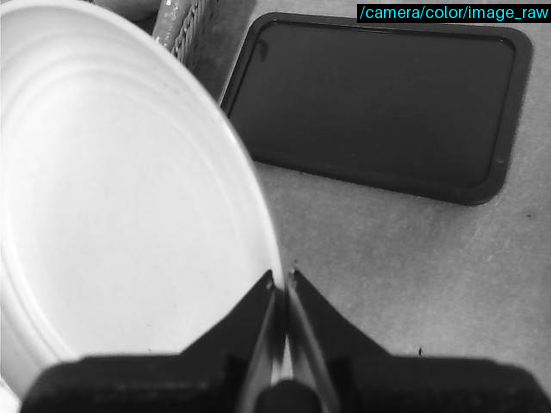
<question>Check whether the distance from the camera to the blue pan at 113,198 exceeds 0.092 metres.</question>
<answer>yes</answer>
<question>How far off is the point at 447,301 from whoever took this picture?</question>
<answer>approximately 0.298 metres</answer>
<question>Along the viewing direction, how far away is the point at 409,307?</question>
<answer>approximately 0.304 metres</answer>
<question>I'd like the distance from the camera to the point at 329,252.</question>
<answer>approximately 0.334 metres</answer>
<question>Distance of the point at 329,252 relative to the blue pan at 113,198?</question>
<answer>approximately 0.205 metres</answer>
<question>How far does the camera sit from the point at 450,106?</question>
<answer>approximately 0.338 metres</answer>
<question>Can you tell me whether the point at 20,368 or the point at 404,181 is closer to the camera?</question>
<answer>the point at 20,368</answer>
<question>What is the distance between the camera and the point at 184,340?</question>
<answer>approximately 0.171 metres</answer>
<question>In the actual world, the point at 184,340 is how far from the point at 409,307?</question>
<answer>approximately 0.196 metres</answer>
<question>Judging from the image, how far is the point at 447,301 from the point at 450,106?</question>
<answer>approximately 0.166 metres</answer>
